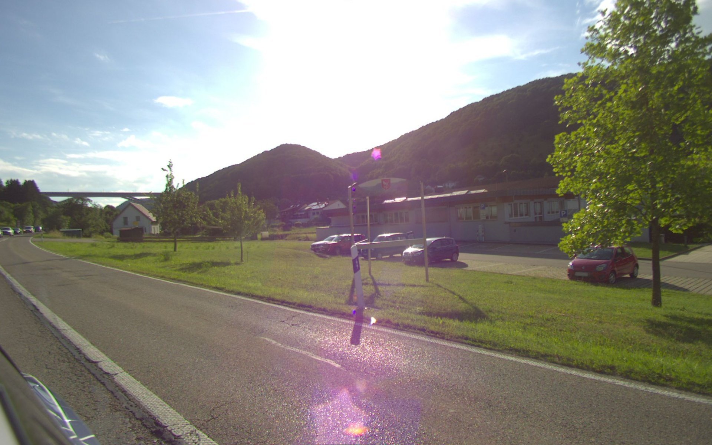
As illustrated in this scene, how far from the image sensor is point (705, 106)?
8553 millimetres

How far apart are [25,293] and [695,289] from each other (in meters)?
21.0

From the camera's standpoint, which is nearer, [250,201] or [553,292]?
[553,292]

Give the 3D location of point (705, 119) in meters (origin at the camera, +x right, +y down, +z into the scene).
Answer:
(7.55, -2.10, 7.88)

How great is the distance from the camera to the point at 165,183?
2902 centimetres

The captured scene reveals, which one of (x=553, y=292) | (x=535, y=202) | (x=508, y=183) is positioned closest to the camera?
(x=553, y=292)

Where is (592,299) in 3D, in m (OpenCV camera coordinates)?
(6.55, 2.05, 10.01)

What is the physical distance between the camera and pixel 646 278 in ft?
53.2

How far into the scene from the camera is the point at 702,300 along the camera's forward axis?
447 inches

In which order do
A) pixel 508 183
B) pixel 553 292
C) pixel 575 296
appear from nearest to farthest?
pixel 575 296 < pixel 553 292 < pixel 508 183

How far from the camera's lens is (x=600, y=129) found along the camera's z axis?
9.67 metres

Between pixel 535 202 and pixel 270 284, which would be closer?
pixel 270 284

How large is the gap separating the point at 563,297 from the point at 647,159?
397 cm

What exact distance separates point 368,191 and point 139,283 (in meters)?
7.49

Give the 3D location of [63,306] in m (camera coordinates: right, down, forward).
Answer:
(-5.52, 1.60, 7.11)

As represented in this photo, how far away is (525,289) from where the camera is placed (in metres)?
12.4

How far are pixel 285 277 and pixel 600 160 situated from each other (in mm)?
9779

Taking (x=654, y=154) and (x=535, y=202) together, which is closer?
(x=654, y=154)

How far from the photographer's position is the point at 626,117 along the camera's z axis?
8380 millimetres

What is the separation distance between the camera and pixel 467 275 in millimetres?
17484

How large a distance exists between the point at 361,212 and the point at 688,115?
45.1 meters

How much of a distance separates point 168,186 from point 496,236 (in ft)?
97.1

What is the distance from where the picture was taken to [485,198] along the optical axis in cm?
3622
